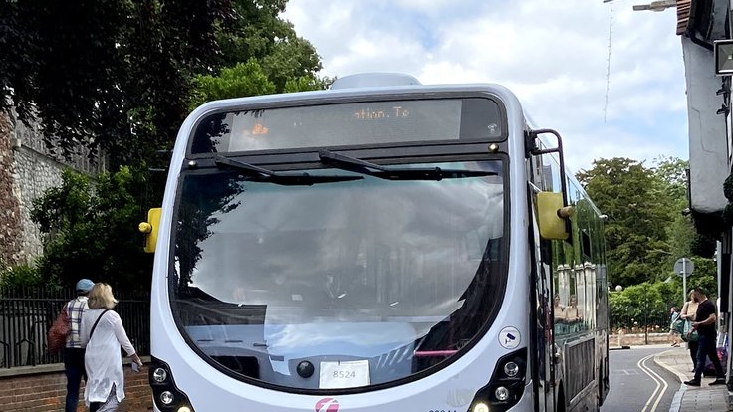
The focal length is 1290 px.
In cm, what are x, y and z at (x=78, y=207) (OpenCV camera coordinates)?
(-516, 3, 2284)

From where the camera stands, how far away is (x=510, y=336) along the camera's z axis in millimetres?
8055

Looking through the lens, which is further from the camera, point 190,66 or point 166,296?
point 190,66

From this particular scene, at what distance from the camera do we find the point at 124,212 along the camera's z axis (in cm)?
2164

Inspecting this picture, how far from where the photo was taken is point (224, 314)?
842 centimetres

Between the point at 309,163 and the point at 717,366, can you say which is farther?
the point at 717,366

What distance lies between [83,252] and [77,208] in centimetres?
127

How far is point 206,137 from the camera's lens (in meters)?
9.14

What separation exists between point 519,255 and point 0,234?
62.5ft

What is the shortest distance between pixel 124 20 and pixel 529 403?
916 centimetres

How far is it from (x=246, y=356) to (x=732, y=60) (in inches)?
247

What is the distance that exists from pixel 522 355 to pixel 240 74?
58.1 feet

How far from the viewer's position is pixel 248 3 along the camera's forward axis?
4497 centimetres

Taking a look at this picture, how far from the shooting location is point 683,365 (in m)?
32.6

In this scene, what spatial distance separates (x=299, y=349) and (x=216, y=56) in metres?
9.17

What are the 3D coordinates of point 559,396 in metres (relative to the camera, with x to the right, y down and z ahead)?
(1.47, 1.46, 9.90)

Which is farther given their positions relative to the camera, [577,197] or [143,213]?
[143,213]

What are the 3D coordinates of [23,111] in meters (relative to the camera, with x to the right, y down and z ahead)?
(-4.26, -1.17, 15.80)

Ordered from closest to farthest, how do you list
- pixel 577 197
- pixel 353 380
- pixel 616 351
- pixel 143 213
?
pixel 353 380
pixel 577 197
pixel 143 213
pixel 616 351

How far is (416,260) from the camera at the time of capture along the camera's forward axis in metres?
8.35

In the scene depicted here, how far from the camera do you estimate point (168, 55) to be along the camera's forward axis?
1637 centimetres

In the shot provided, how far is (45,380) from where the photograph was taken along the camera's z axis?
54.0ft

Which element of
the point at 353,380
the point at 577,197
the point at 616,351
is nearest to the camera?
the point at 353,380
